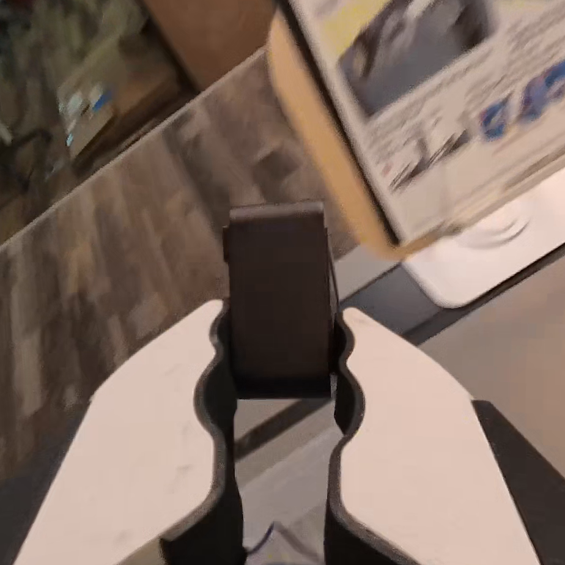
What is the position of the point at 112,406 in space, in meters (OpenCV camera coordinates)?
(-0.032, 0.024, 0.090)

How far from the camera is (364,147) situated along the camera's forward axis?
426mm

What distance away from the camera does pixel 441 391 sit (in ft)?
0.305

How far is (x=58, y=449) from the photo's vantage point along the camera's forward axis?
0.265 ft

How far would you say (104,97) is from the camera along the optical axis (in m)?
2.949

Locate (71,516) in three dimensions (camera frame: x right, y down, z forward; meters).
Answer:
(-0.031, 0.034, 0.068)

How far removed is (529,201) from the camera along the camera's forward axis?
0.599m

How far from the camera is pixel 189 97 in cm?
283.5

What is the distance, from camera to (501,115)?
435 millimetres

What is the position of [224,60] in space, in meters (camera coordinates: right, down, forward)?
(-0.297, -1.112, 2.708)

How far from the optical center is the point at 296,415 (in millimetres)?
565

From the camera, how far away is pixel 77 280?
230.6 centimetres
